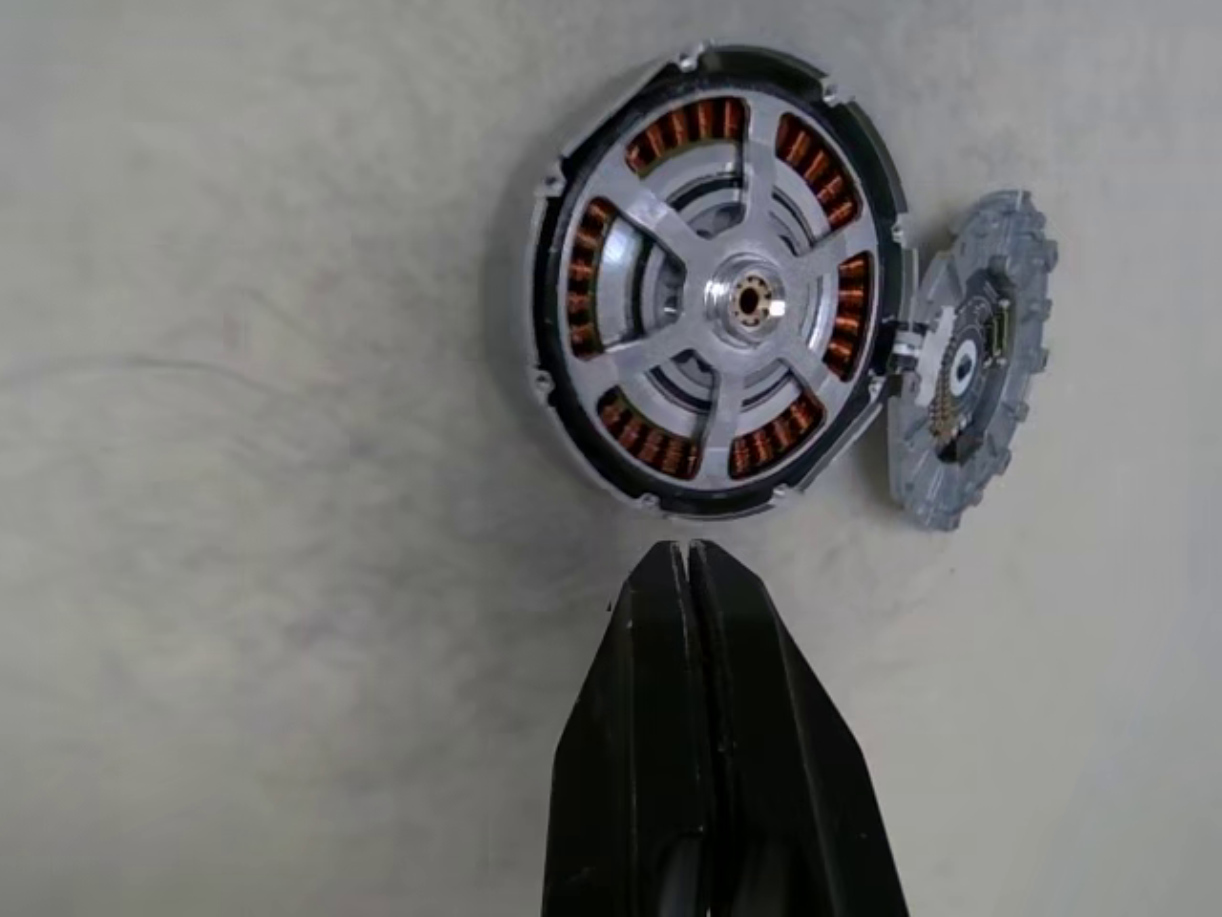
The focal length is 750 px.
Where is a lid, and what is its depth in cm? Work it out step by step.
Position in the image: (969, 354)
Edge pixels: (927, 526), (1011, 191)
Span in pixels = √((1011 - 927)² + (526 - 191)²) = 345 px
Actual span ≈ 8.1 cm
Distance = focal length × actual span / span in pixels = 750 × 8.1 / 345 = 17.6 cm
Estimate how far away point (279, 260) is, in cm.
11.1
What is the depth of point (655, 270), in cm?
11.8
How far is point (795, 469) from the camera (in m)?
0.152
